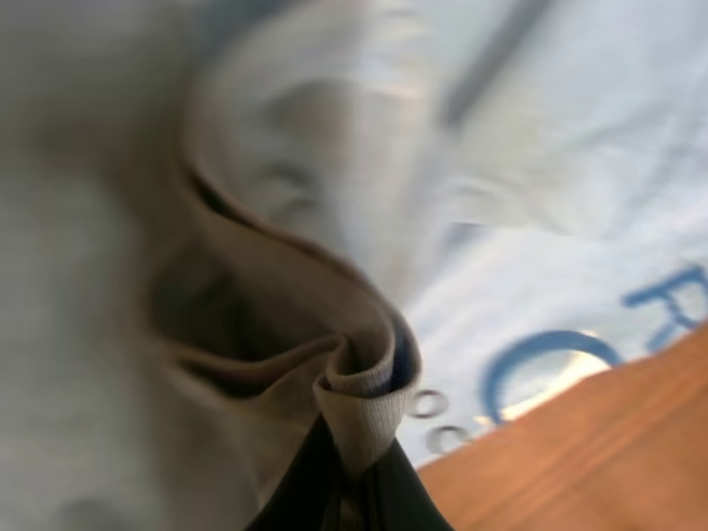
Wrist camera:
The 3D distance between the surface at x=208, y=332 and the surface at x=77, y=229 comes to 0.05 m.
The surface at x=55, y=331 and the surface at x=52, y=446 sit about 0.05 m from each other.
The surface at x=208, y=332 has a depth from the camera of 0.15 m.
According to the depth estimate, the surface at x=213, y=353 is 0.15 m from the camera.
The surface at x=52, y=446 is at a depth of 0.16 m.
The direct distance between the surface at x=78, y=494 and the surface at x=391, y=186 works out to 0.16 m.
